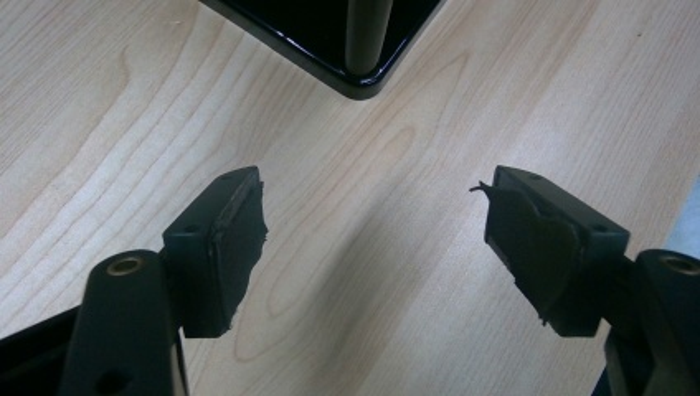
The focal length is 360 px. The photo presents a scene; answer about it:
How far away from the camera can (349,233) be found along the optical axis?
0.159 m

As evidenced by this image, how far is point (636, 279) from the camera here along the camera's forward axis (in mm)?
66

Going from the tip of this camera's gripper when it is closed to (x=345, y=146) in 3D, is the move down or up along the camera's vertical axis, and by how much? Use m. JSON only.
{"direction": "up", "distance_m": 0.026}

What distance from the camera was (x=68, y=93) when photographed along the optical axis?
0.164 meters

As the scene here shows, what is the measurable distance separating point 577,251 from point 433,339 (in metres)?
0.095

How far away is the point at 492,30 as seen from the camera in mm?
182

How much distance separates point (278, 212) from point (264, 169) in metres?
0.021

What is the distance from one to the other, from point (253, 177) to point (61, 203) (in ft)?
0.372

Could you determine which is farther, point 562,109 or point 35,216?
point 562,109

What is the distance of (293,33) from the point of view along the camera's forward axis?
0.540 feet

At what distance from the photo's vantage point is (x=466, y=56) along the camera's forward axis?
179mm

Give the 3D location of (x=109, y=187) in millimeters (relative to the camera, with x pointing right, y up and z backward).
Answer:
(-106, 5, -157)

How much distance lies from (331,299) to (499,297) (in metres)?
0.074

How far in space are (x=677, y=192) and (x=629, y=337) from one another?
0.150 m

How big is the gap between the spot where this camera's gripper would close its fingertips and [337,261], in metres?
0.054

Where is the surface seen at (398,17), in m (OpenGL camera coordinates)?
(0.023, 0.087, -0.171)

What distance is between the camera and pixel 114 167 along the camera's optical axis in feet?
0.520

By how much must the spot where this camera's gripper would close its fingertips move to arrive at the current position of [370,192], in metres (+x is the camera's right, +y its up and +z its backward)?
(0.000, 0.005, -0.051)

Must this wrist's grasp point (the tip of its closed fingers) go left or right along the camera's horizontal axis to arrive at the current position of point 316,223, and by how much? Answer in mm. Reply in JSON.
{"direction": "left", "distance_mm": 25}

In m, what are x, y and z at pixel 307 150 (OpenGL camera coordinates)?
(-0.019, 0.022, -0.165)

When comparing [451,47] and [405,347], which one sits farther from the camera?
[451,47]

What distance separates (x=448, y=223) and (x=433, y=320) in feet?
0.141

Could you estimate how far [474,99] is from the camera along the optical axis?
174 millimetres

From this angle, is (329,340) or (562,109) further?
(562,109)

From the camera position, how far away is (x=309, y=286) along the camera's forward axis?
6.05 inches
